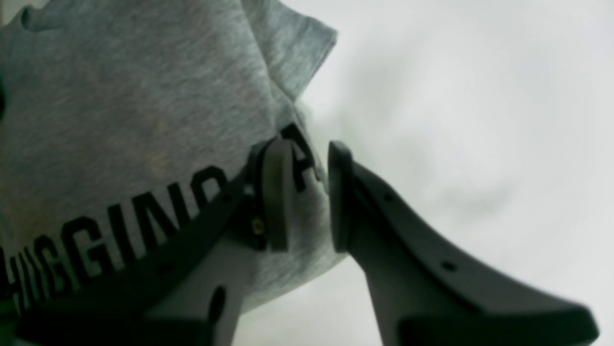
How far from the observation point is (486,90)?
17.7 cm

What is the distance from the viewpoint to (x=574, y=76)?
0.579 ft

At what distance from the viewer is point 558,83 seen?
17.7 centimetres

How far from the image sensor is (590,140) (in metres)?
0.174

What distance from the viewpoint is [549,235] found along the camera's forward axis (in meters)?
0.171

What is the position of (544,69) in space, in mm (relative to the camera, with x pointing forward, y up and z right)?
(177, 71, 162)

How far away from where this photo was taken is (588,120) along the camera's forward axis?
0.572 feet

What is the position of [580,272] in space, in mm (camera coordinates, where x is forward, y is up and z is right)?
(170, -65, 180)

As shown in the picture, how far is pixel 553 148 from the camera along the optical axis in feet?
0.571

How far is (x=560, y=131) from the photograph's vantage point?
175 mm

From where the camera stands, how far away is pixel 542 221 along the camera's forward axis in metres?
0.171
